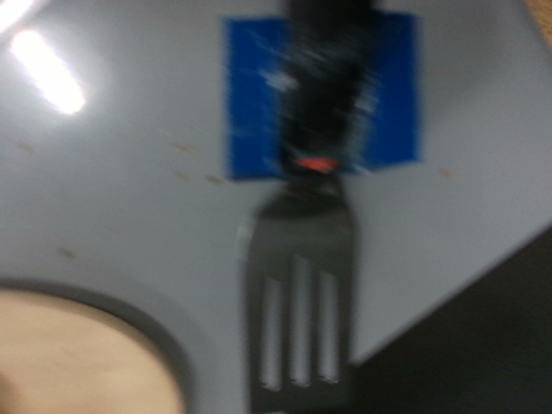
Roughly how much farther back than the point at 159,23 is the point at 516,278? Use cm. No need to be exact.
6

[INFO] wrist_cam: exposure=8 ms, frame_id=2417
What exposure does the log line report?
The log line reports an exposure of 8 ms.

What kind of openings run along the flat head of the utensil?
Long, narrow parallel slots

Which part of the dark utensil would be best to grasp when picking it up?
Its handle

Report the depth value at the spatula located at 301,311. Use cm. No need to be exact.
20

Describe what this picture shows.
A blurry view of a dark slotted utensil over a grey surface with a blue patch and small brown crumbs, and part of a round, pale tan object in the lower left corner.

